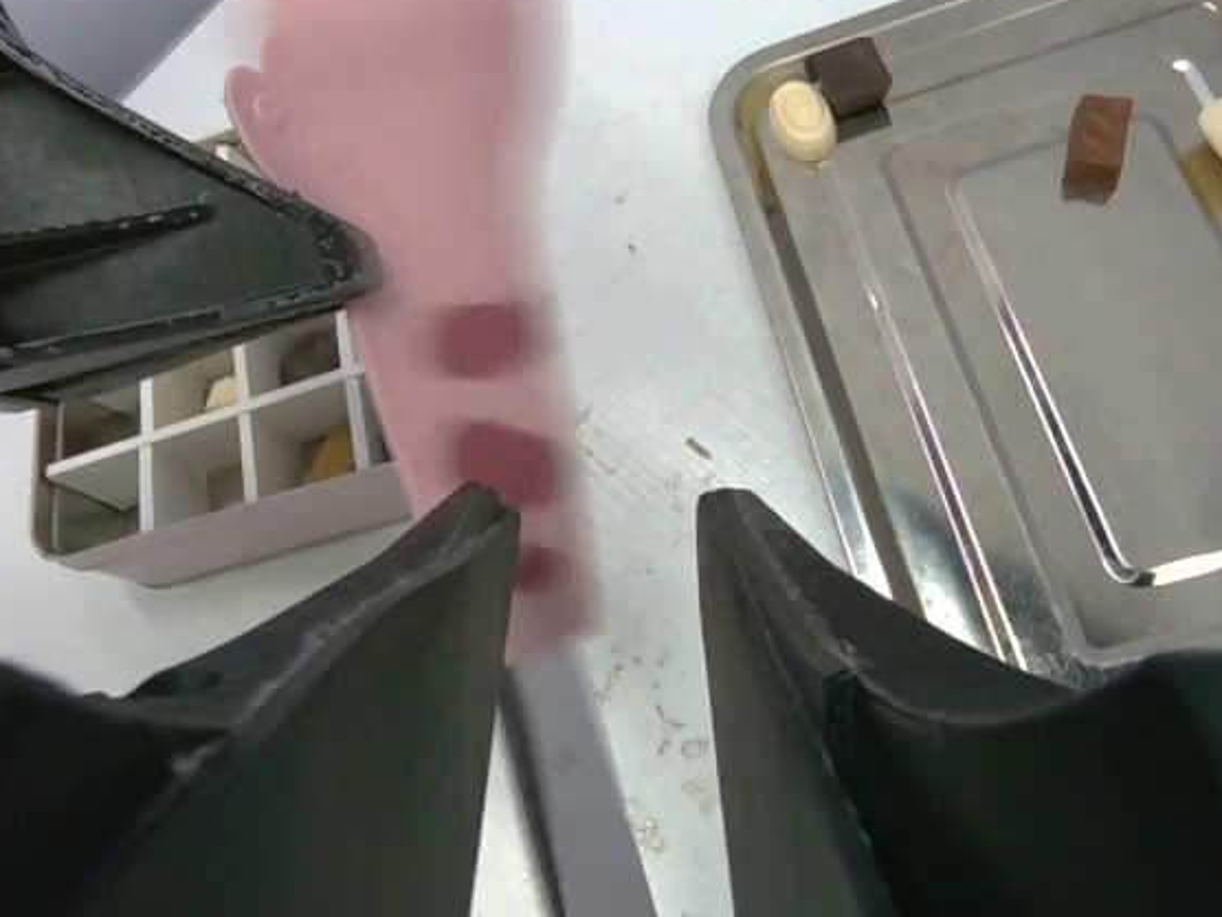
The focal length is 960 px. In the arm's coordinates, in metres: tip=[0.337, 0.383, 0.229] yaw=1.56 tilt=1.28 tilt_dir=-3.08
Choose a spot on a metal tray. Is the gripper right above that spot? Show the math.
Metal tray: at (1181, 416)
Where the gripper would land: (759, 668)
Error right in the image ≈ 0.156 m
Error up in the image ≈ 0.082 m
Image right, in the arm's axes = (cos(yaw), sin(yaw)) = (cos(1.56), sin(1.56)) = (0.011, 1.000)
Image up, in the arm's axes = (-sin(yaw), cos(yaw)) = (-1.000, 0.011)
Move = error right * image right + error up * image up = 0.156 * (0.011, 1.000) + 0.082 * (-1.000, 0.011) = (-0.080, 0.157) m
New position = tip + move = (0.337, 0.383) + (-0.080, 0.157) = (0.257, 0.540) m
Length of the move = sqrt((-0.080)^2 + 0.157^2) = 0.176 m
Lined up (within 0.02 m)? 0.176 >= 0.02, so no
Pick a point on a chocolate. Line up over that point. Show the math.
Chocolate: at (1104, 113)
Where the gripper would land: (759, 668)
Error right in the image ≈ 0.150 m
Error up in the image ≈ 0.204 m
Image right, in the arm's axes = (cos(yaw), sin(yaw)) = (cos(1.56), sin(1.56)) = (0.011, 1.000)
Image up, in the arm's axes = (-sin(yaw), cos(yaw)) = (-1.000, 0.011)
Move = error right * image right + error up * image up = 0.150 * (0.011, 1.000) + 0.204 * (-1.000, 0.011) = (-0.202, 0.152) m
New position = tip + move = (0.337, 0.383) + (-0.202, 0.152) = (0.135, 0.535) m
Length of the move = sqrt((-0.202)^2 + 0.152^2) = 0.253 m
Lined up already (within 0.02 m)? 0.253 >= 0.02, so no
